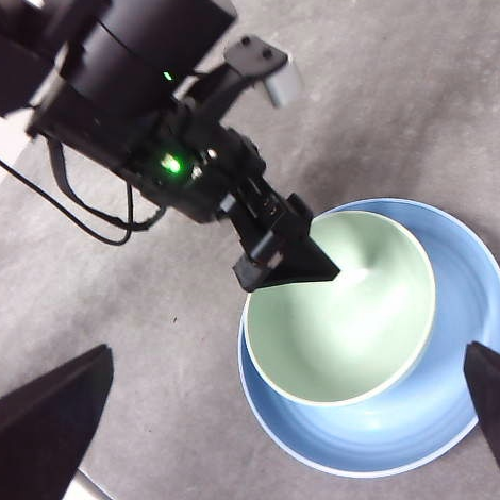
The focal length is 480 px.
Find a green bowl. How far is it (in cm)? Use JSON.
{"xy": [333, 343], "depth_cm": 36.3}
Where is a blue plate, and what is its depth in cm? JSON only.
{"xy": [384, 435], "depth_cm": 31.6}
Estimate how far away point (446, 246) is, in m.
0.351
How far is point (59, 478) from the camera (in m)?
0.100
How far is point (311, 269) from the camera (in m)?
0.320
